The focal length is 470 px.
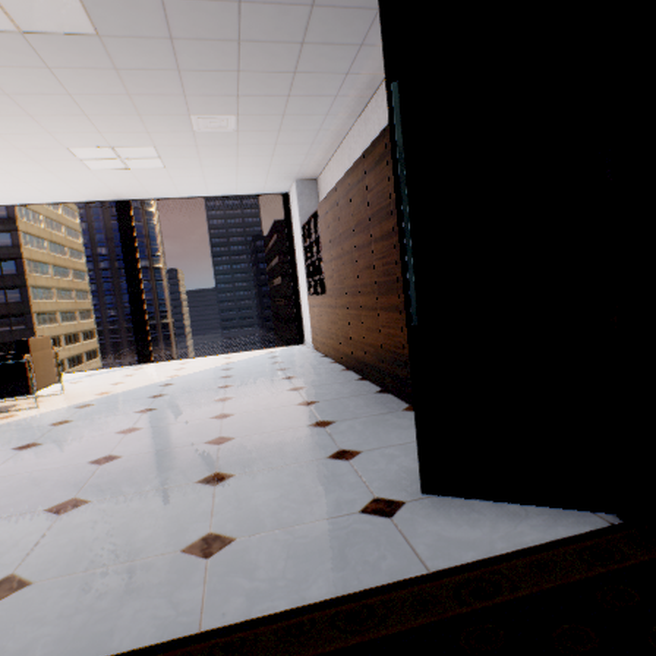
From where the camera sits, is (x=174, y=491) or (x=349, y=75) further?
(x=349, y=75)

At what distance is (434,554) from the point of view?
5.45 feet

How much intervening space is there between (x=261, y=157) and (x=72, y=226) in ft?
286

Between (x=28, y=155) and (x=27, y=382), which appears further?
(x=28, y=155)

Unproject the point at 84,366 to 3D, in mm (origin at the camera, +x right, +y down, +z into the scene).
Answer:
(-39243, 6398, 78698)

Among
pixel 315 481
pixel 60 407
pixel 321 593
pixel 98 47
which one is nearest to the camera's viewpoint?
pixel 321 593

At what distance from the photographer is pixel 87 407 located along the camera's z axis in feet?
17.2

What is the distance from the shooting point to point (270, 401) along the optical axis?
451cm

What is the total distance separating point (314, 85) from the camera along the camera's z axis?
4.66 metres

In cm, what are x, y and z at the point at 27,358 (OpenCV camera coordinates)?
(-333, 34, 546)

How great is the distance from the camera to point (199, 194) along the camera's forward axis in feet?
28.9

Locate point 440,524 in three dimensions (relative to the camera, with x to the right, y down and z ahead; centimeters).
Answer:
(46, 80, 186)

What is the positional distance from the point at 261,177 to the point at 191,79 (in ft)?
12.0

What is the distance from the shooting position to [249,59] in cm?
407

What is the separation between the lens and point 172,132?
563 centimetres

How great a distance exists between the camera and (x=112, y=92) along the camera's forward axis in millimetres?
4519

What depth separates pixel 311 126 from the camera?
19.0ft

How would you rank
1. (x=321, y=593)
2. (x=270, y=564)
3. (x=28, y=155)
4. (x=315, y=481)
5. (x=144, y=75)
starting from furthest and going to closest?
1. (x=28, y=155)
2. (x=144, y=75)
3. (x=315, y=481)
4. (x=270, y=564)
5. (x=321, y=593)

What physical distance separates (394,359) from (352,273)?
4.71 ft

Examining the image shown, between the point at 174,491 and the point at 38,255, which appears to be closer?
the point at 174,491

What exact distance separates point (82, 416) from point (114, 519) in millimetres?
2856

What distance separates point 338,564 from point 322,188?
7158 mm

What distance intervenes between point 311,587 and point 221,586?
0.32 metres
